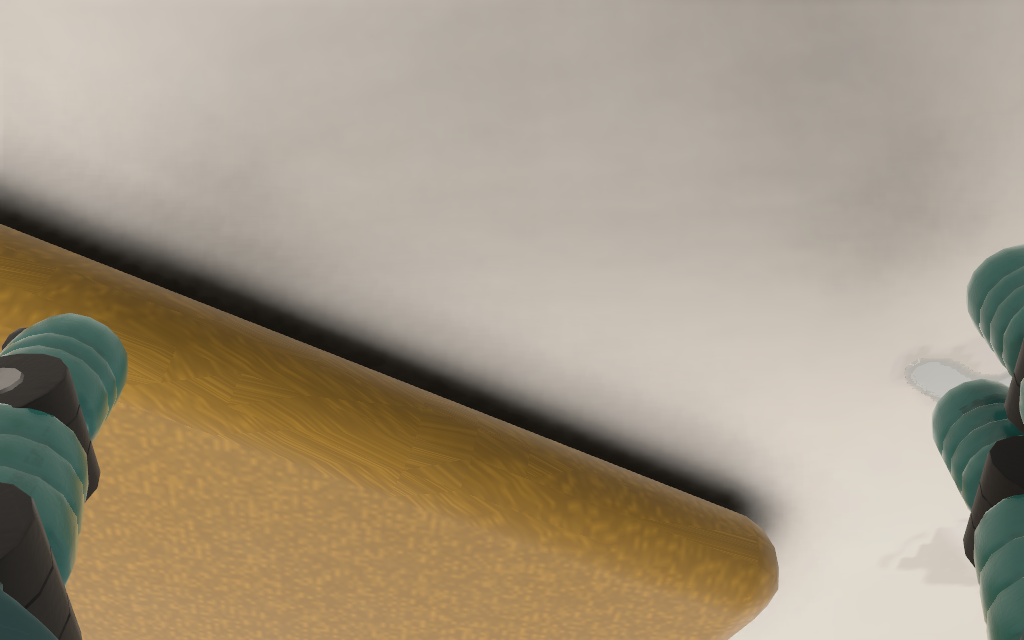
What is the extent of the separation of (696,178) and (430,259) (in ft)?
0.19

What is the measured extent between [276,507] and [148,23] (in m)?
0.10

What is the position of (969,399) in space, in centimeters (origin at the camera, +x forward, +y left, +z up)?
(12.3, -7.1, -1.2)

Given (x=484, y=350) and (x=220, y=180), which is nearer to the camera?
(x=220, y=180)

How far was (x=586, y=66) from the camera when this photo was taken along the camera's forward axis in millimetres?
146

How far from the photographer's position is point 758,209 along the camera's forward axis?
162 mm

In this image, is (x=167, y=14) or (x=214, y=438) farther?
(x=214, y=438)

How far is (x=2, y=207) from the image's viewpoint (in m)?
0.17

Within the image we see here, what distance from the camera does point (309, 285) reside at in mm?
178

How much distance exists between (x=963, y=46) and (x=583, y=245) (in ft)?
0.26

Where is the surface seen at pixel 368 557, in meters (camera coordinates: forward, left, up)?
(0.189, 0.034, -0.057)

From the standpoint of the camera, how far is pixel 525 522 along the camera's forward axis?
18.1 centimetres

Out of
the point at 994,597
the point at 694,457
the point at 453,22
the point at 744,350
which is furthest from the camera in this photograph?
the point at 694,457

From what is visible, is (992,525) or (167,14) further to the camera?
(167,14)

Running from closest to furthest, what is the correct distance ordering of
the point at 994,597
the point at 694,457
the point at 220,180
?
the point at 994,597 < the point at 220,180 < the point at 694,457

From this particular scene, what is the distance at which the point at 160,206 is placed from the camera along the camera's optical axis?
16.7 cm

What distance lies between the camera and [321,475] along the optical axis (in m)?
0.17

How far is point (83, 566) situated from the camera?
19.5 cm

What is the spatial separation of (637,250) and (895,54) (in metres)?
0.06

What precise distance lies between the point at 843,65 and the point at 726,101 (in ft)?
0.07

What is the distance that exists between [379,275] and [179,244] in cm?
4.4

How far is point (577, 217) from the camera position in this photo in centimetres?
16.5

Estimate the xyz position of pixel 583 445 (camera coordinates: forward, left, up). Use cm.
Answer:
(20.6, -1.9, -3.3)
